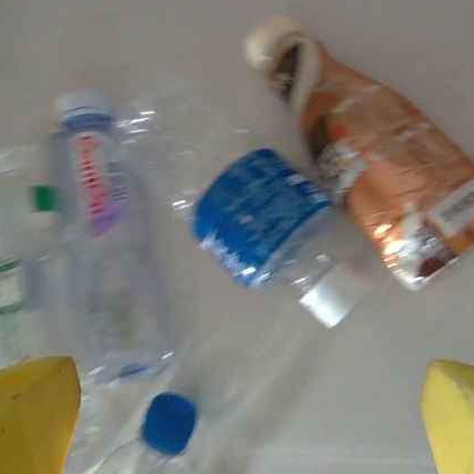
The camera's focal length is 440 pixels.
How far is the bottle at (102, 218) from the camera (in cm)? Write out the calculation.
Physical size ≈ 17.7 cm
Opposite edges: (75, 91), (135, 374)
Size in the image = √((135 - 75)² + (374 - 91)²) = 289 px
Distance from the camera = focal length × physical size / size in the image = 440 × 17.7 / 289 = 26.9 cm
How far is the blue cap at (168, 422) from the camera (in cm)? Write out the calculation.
Physical size ≈ 2.8 cm
Opposite edges: (147, 412), (191, 434)
Size in the image = √((191 - 147)² + (434 - 412)²) = 49 px
Distance from the camera = focal length × physical size / size in the image = 440 × 2.8 / 49 = 25.1 cm
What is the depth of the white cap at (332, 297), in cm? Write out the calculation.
Physical size ≈ 3.2 cm
Opposite edges: (314, 316), (360, 270)
Size in the image = √((360 - 314)² + (316 - 270)²) = 65 px
Distance from the camera = focal length × physical size / size in the image = 440 × 3.2 / 65 = 21.7 cm
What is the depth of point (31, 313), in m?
0.258
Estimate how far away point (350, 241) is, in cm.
24.4
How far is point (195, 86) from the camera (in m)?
0.289
